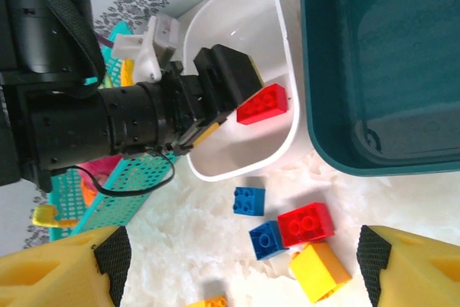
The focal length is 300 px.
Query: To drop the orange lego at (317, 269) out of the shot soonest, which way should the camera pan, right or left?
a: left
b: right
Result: a
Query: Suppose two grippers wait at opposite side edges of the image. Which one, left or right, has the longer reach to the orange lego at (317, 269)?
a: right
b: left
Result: b
